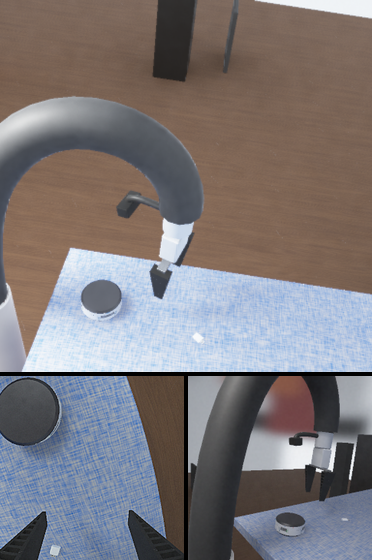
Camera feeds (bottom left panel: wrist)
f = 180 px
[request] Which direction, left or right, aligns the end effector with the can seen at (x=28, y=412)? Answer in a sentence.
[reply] Relative to the gripper, the can seen at (x=28, y=412) is on the left.
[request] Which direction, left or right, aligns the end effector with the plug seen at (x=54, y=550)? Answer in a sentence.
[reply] Relative to the gripper, the plug seen at (x=54, y=550) is on the left.
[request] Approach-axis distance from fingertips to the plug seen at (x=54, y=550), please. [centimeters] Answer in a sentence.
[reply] Measured along the approach axis, the fingertips are short of the plug seen at (x=54, y=550) by 6.2 cm.
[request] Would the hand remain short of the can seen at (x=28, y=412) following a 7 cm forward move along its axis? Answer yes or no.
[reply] No.
